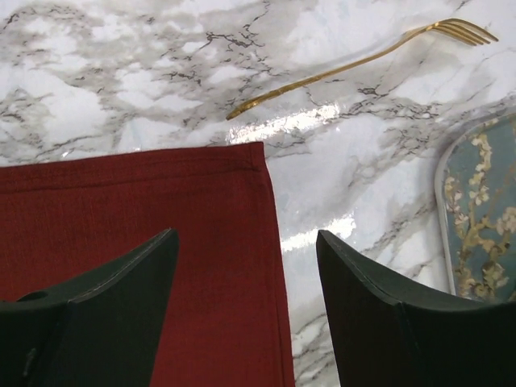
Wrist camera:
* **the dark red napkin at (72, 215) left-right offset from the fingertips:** Left 110 millimetres
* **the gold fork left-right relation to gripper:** Right
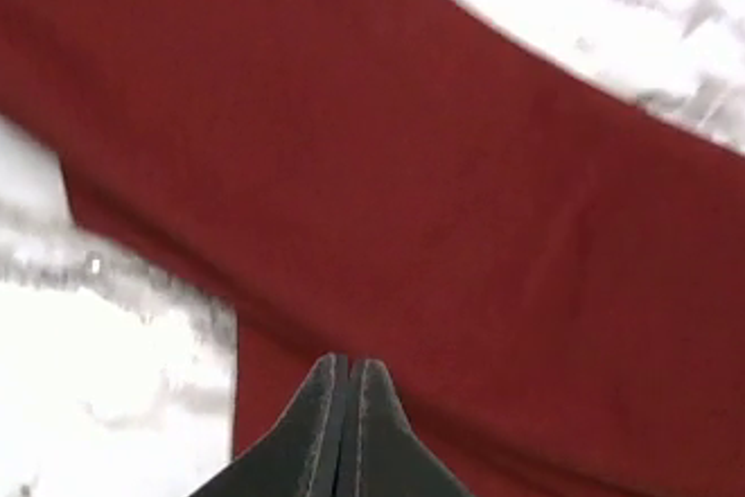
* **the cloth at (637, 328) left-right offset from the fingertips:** Right 120 millimetres
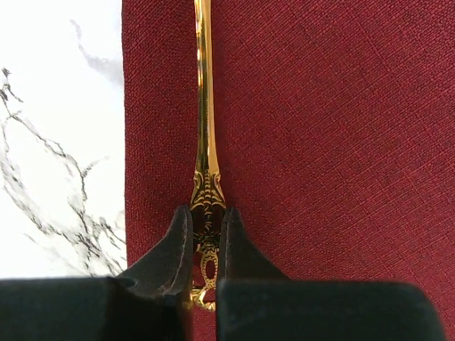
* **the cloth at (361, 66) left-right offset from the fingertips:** Right 55 millimetres
